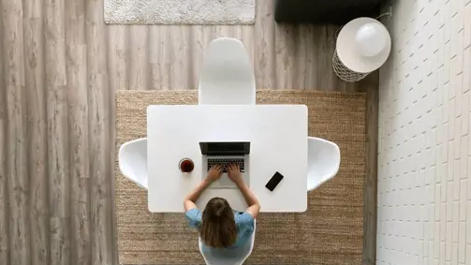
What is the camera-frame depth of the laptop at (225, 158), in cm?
203.5
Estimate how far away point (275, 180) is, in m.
2.033
